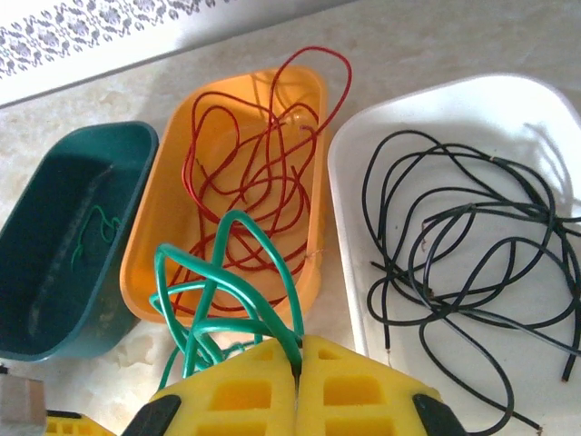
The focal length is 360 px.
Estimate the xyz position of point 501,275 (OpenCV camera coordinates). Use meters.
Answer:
(0.151, 0.038, 0.254)

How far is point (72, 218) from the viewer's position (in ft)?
1.388

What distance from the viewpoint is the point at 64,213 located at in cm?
41.5

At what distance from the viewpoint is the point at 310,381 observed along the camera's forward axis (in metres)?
0.068

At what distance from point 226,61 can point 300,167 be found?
0.231 metres

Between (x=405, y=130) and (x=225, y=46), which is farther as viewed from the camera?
(x=225, y=46)

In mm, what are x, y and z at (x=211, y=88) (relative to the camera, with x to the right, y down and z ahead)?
(-81, -136, 363)

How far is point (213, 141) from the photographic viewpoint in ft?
1.271

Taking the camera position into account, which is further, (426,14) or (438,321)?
(426,14)

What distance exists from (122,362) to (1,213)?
336 millimetres

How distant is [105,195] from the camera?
0.436 m

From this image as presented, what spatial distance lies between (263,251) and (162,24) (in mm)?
406

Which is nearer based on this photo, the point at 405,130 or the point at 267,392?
the point at 267,392

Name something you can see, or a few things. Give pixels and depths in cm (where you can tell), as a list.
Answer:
- orange bin (155, 228): 32.1 cm
- white tray (545, 101): 24.4 cm
- short green wire (83, 229)
- green cable (228, 324)
- dark teal bin (54, 263): 40.3 cm

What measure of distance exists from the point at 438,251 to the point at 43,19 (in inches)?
24.64

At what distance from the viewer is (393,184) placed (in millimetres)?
310

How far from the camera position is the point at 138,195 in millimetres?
323

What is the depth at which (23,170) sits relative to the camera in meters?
0.529
